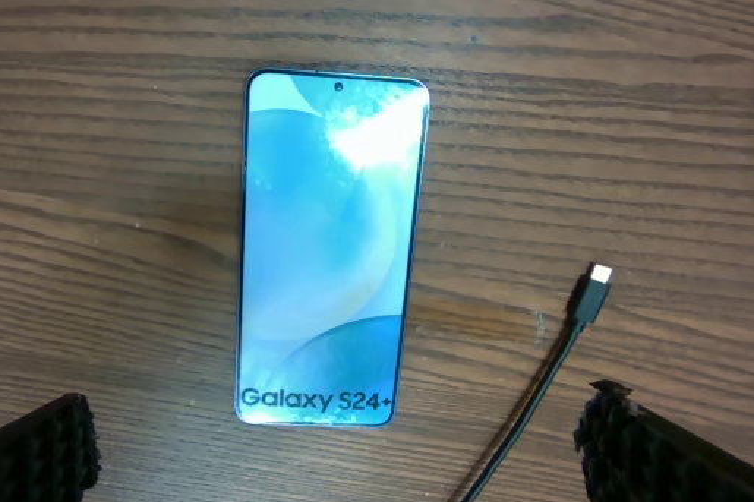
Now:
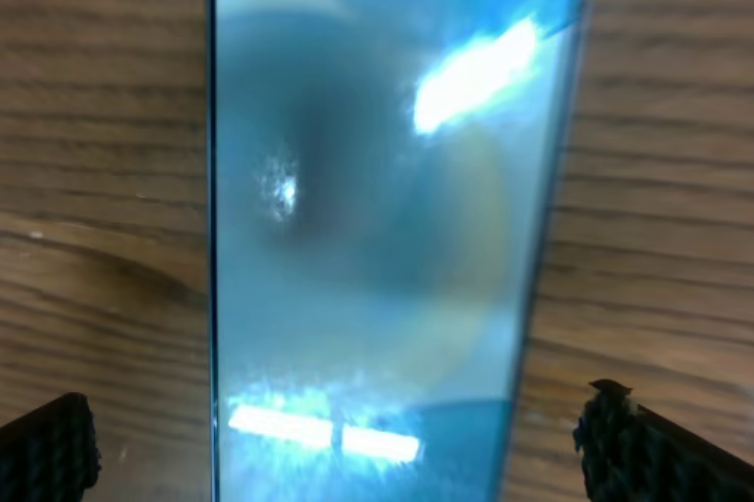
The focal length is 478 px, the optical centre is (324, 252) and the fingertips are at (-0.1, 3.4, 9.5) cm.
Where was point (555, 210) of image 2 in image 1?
[425, 212]
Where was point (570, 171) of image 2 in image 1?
[430, 192]
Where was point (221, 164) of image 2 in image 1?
[248, 193]
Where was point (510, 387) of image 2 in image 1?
[402, 308]
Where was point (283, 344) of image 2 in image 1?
[278, 287]
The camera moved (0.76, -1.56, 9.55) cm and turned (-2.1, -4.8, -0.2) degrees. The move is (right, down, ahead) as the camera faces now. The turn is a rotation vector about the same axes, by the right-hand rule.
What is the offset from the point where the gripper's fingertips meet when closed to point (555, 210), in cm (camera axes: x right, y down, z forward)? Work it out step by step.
In image 1: (425, 212)
Lens distortion: small
With the camera's turn undone = (425, 212) rotated by (2.1, 4.8, 0.2) degrees = (468, 194)
Disparity in x = 468 − 555 = -87 px
Pixels from centre = 468 − 324 = 144 px
Depth = (focal length × move right − pixels from centre × move ahead) / disparity = (478 × 0.76 − 144 × 9.55) / (-87) = (363.28 − 1375.2) / (-87) = -1011.92 / (-87) = 11.6 cm
Right of the camera = (x − centre x) × depth / focal length = (555 − 324) × 11.6 / 478 = 5.6 cm
Down from the camera = (y − centre y) × depth / focal length = (210 − 252) × 11.6 / 478 = -1.0 cm
From the fingertips = (right, down, depth) − fingertips = (5.6, -1.0, 11.6) − (-0.1, 3.4, 9.5) = (5.7, -4.4, 2.1) cm
Is that point where the fingertips would close? no
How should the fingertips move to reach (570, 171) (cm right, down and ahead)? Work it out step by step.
In image 1: (430, 192)
Lens distortion: small
With the camera's turn undone = (430, 192) rotated by (2.1, 4.8, 0.2) degrees = (474, 173)
Disparity in x = 474 − 570 = -96 px
Pixels from centre = 474 − 324 = 150 px
Depth = (focal length × move right − pixels from centre × move ahead) / disparity = (478 × 0.76 − 150 × 9.55) / (-96) = (363.28 − 1432.5) / (-96) = -1069.22 / (-96) = 11.1 cm
Right of the camera = (x − centre x) × depth / focal length = (570 − 324) × 11.1 / 478 = 5.7 cm
Down from the camera = (y − centre y) × depth / focal length = (171 − 252) × 11.1 / 478 = -1.9 cm
From the fingertips = (right, down, depth) − fingertips = (5.7, -1.9, 11.1) − (-0.1, 3.4, 9.5) = (5.8, -5.3, 1.6) cm
Is that point where the fingertips would close? no
